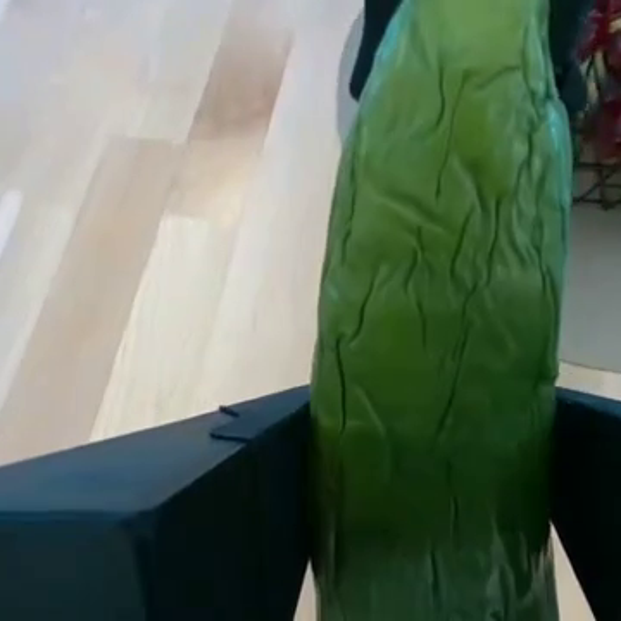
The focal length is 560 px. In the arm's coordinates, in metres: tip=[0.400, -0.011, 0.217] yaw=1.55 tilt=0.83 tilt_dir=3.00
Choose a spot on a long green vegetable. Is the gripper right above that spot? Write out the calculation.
Long green vegetable: pixel (442, 273)
Spot straight below the gripper: (436, 414)
Error right in the image: about -0.006 m
Error up in the image: about 0.008 m
Image right, in the arm's axes = (cos(yaw), sin(yaw)) = (cos(1.55), sin(1.55)) = (0.021, 1.000)
Image up, in the arm's axes = (-sin(yaw), cos(yaw)) = (-1.000, 0.021)
Move = error right * image right + error up * image up = -0.006 * (0.021, 1.000) + 0.008 * (-1.000, 0.021) = (-0.008, -0.006) m
Goal = tip + move = (0.400, -0.011) + (-0.008, -0.006) = (0.392, -0.017) m
Length of the move = sqrt((-0.008)^2 + (-0.006)^2) = 0.010 m
Lined up (within 0.02 m)? 0.010 < 0.02, so yes
